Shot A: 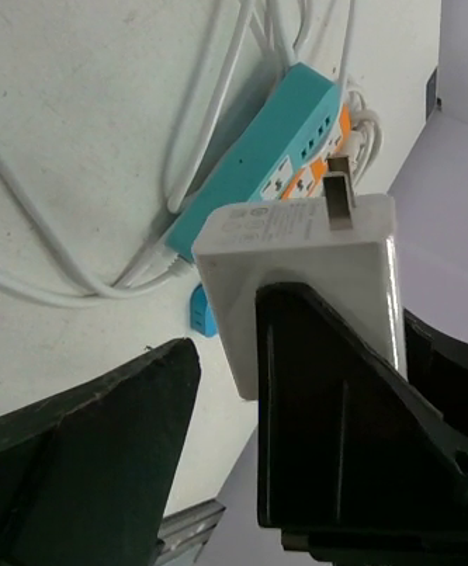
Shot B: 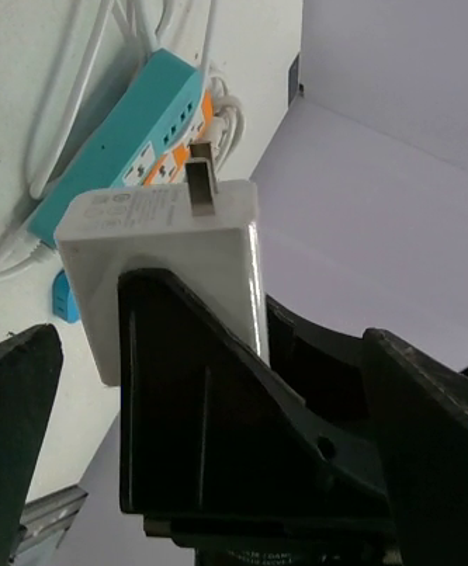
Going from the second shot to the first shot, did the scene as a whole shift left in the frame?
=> No.
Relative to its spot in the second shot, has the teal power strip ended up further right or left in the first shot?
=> Right.
